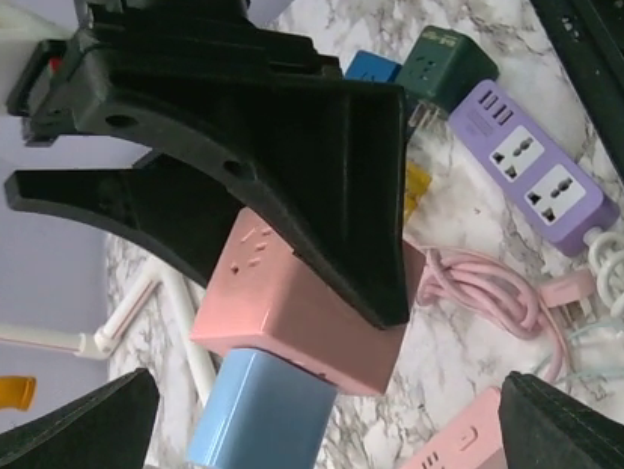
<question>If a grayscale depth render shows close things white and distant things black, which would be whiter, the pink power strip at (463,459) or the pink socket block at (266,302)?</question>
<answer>The pink socket block.</answer>
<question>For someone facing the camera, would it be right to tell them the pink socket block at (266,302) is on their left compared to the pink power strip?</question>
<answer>No.</answer>
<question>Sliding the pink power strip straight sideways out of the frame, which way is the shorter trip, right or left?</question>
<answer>Right.</answer>
